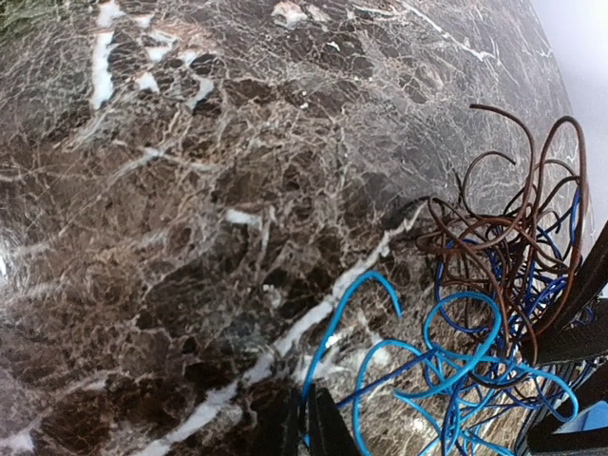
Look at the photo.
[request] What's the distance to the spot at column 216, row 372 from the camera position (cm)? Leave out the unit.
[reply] 8.6
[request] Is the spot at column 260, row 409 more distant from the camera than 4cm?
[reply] Yes.
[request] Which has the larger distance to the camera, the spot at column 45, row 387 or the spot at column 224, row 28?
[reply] spot at column 224, row 28
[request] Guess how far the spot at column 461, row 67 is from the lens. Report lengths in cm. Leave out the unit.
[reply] 17.3
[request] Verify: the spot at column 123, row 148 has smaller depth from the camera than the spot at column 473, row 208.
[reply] Yes.
